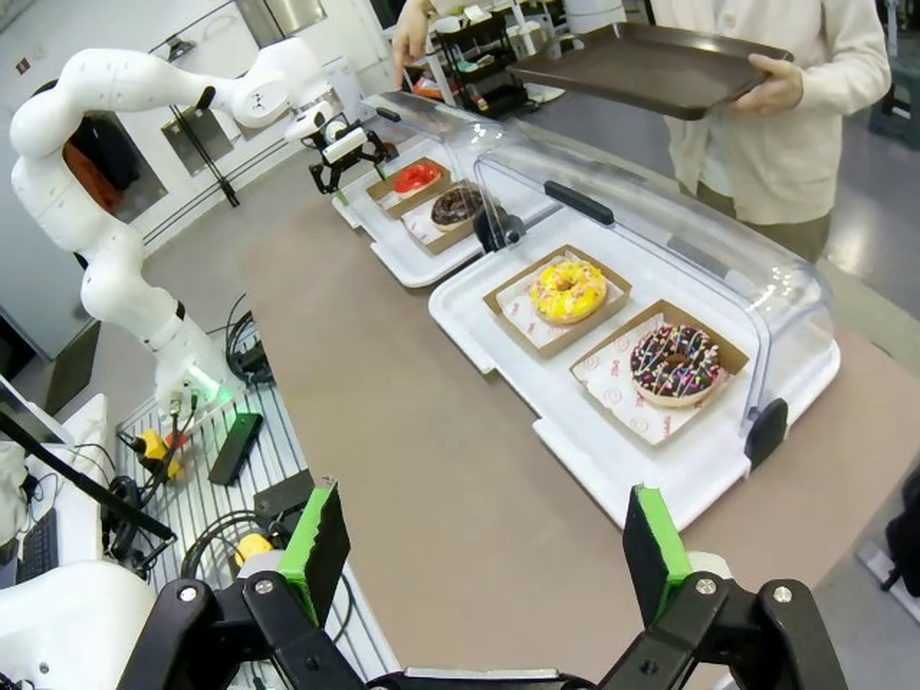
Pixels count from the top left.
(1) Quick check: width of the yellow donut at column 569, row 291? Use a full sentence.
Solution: For the yellow donut at column 569, row 291, the width is 92mm.
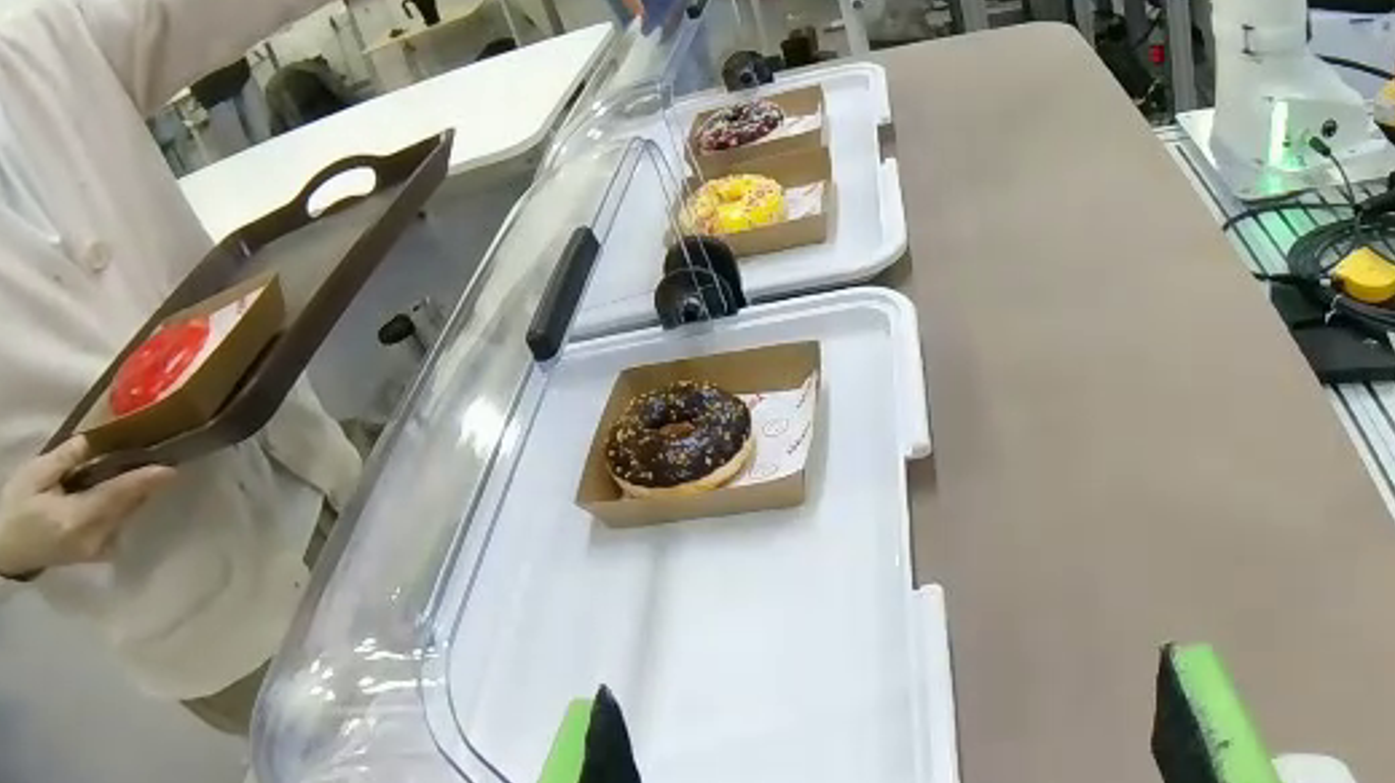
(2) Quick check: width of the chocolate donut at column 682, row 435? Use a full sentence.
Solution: For the chocolate donut at column 682, row 435, the width is 90mm.
